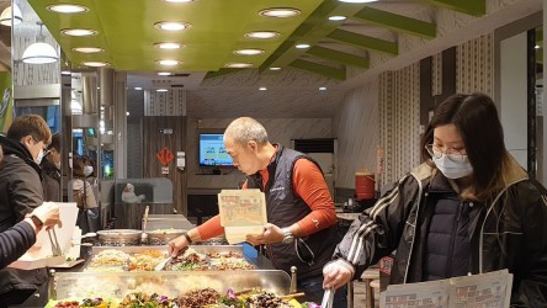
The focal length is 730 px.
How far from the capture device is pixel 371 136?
15829mm

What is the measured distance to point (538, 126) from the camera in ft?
30.5

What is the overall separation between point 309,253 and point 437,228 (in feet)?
5.33

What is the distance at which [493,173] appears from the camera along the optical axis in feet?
8.33

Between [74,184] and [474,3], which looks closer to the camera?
[74,184]

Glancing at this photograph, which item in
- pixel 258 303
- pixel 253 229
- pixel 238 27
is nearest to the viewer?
pixel 258 303

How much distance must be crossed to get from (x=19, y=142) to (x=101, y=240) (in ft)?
5.02

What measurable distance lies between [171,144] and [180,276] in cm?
1517

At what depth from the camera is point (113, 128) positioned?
10.6 m

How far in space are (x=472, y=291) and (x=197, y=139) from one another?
17.5 metres

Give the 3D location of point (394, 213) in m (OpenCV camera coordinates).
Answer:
(0.45, 0.23, 2.82)

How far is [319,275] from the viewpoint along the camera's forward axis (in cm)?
422

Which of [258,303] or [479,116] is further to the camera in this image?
[258,303]

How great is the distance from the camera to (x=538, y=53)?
7992mm

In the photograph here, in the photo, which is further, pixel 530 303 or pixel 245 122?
pixel 245 122

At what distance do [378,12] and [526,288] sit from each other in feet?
28.8

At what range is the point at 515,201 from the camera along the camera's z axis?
2.50 m

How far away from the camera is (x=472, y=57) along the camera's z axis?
1114 centimetres

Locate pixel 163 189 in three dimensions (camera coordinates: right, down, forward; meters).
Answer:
(-1.48, 0.47, 9.72)

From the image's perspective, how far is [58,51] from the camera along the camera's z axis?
260 inches

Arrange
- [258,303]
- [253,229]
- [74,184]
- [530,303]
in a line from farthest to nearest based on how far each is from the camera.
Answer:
[74,184]
[253,229]
[258,303]
[530,303]

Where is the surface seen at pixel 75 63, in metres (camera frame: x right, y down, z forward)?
(-1.84, -0.85, 6.70)

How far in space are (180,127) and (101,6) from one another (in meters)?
14.0
